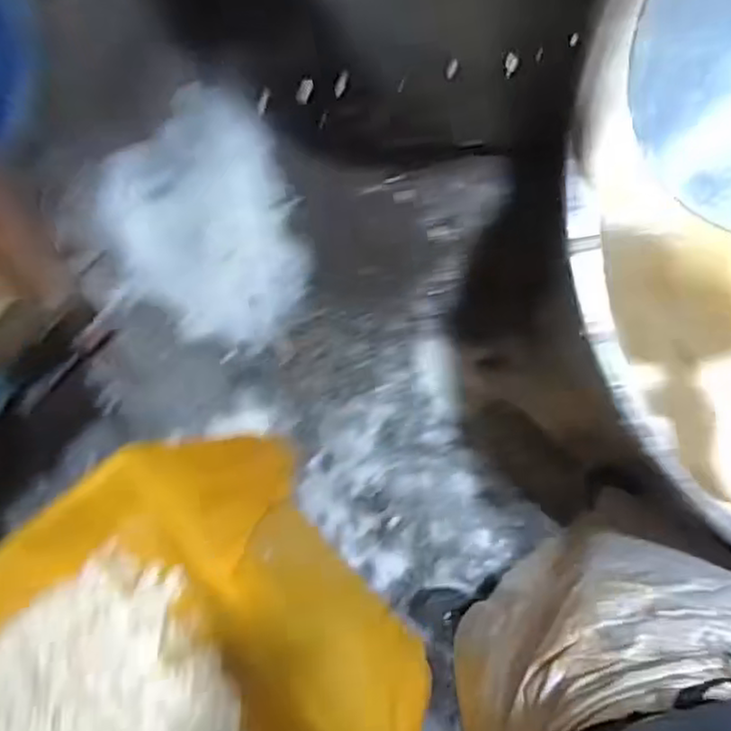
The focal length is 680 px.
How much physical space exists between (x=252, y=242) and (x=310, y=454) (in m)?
0.475

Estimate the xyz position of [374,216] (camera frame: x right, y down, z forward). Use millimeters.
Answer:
(29, -285, 1449)

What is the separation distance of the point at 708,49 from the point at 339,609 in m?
0.899

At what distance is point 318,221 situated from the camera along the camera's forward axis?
4.855 ft

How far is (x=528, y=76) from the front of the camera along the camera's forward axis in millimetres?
1233

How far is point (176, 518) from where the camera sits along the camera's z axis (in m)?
0.825

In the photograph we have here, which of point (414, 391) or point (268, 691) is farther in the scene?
point (414, 391)

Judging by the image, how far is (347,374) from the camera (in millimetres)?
1500

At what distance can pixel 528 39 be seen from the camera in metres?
1.174

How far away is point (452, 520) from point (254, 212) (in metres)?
0.788

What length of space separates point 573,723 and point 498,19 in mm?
1077

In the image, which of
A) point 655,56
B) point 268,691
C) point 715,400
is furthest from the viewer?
point 715,400

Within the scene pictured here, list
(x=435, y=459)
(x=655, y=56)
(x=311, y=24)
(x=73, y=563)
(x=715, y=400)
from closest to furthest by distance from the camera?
(x=655, y=56) → (x=73, y=563) → (x=715, y=400) → (x=311, y=24) → (x=435, y=459)

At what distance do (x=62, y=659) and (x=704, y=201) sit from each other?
38.02 inches

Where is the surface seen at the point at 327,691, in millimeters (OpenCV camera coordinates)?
(-49, 446, 875)

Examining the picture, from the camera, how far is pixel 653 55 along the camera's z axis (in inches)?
20.80

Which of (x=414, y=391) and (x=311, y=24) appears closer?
(x=311, y=24)

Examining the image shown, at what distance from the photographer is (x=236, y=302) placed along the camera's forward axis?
5.133 feet

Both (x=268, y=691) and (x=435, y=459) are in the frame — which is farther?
(x=435, y=459)

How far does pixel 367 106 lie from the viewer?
53.88 inches

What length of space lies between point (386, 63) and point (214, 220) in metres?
0.501

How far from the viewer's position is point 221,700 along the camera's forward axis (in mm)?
892

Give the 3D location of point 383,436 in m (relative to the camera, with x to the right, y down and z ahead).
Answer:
(0.049, 0.165, 1.478)
